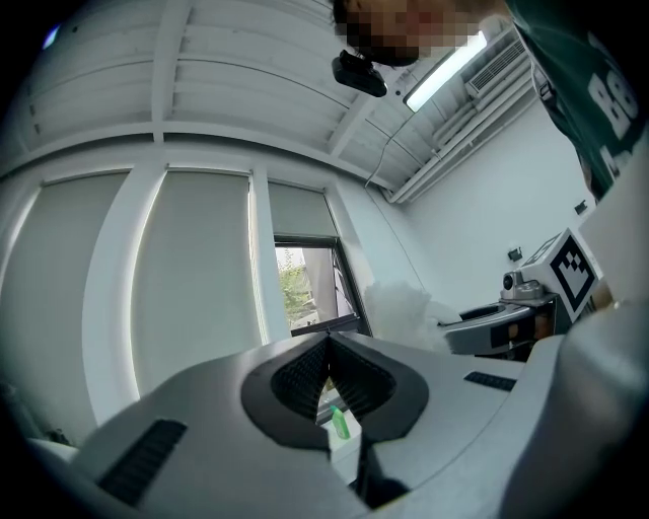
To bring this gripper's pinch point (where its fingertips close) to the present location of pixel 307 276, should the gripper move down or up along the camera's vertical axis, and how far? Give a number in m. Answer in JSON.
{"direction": "down", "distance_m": 0.098}

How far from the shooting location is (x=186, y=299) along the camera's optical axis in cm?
63.6

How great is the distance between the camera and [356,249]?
1.320 metres

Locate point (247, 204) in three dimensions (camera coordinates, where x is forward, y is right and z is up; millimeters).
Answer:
(1092, -613, 432)

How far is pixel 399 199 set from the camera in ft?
7.131

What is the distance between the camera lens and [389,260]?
140.3cm

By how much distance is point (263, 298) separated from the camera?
76.2 cm

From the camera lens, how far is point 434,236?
2.010 metres

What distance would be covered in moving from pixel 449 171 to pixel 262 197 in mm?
2611

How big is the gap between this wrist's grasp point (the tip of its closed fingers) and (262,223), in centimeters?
89.8

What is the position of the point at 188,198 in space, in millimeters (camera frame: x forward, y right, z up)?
(848, -1001, 444)

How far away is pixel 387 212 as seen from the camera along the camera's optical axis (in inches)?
76.11

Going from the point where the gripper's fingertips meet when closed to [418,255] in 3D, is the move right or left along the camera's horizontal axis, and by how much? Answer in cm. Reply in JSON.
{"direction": "right", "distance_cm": 119.9}

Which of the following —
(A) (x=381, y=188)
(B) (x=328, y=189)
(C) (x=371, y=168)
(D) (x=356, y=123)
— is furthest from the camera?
(A) (x=381, y=188)

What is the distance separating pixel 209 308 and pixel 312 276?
3.026 ft

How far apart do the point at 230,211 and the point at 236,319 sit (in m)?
0.758

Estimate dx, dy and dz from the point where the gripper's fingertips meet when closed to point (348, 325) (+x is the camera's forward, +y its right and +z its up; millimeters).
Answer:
(1074, 175, -494)

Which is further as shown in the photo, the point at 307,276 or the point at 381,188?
the point at 381,188

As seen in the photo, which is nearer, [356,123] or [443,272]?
[356,123]

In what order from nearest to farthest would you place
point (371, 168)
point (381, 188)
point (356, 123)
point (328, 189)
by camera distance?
1. point (356, 123)
2. point (328, 189)
3. point (371, 168)
4. point (381, 188)

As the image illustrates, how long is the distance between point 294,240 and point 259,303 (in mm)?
629

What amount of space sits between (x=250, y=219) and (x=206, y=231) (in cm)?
31.9

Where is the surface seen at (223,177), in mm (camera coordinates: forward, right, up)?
(1072, -869, 692)

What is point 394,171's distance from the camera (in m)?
2.027

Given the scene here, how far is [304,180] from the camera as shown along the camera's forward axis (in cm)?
149.6

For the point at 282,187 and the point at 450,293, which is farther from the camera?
the point at 450,293

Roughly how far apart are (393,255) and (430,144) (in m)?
1.790
